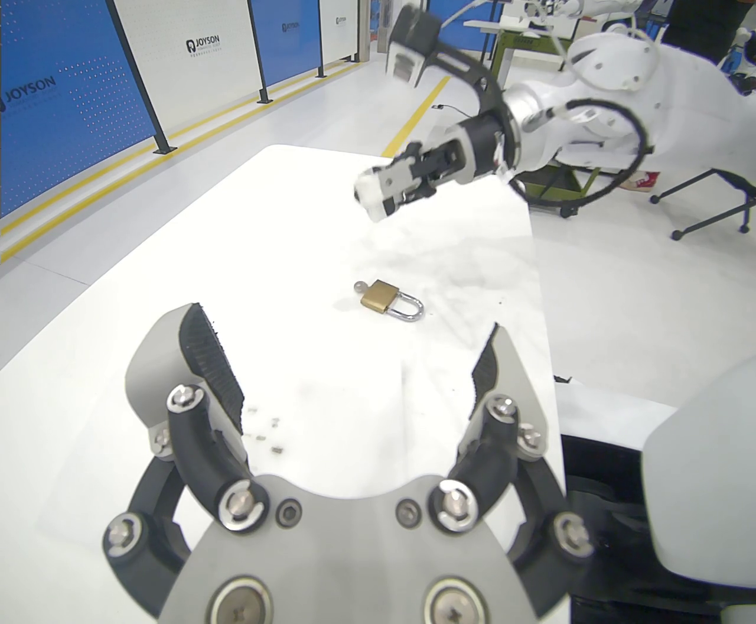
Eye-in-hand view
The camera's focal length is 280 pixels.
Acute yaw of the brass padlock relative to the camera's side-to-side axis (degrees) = 20 degrees
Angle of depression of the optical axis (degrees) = 50 degrees
